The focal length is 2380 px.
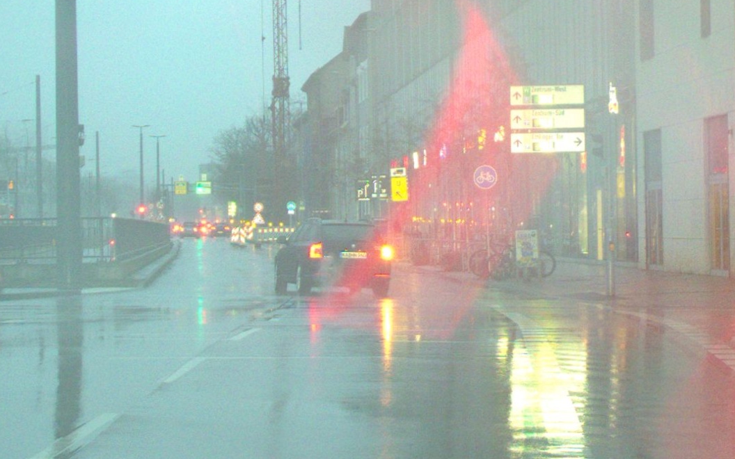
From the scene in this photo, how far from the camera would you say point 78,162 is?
45.6 m

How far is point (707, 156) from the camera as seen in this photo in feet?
184

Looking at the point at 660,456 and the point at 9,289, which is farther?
the point at 660,456

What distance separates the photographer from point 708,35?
55.9 metres

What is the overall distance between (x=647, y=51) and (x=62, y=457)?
4341cm

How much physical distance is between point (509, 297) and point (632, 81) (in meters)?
5.89

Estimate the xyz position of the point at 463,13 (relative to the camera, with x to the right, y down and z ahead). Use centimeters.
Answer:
(230, -511, 5692)

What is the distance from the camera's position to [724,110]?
54.4 metres

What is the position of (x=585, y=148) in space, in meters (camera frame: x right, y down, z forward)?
(5.18, -1.92, 56.78)

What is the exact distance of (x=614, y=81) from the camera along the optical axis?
5668 cm

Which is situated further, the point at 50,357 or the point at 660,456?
the point at 660,456

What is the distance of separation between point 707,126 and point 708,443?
742 centimetres

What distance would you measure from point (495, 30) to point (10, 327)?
25.8 metres

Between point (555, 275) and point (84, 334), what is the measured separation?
25015 millimetres

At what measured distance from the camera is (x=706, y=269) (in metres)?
56.7

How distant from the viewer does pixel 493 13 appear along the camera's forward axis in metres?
56.8

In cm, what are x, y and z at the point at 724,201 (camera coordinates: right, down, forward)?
(814, -64, 5449)

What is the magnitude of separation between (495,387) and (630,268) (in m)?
4.25

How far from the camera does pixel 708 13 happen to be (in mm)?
56013

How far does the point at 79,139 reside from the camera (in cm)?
4553
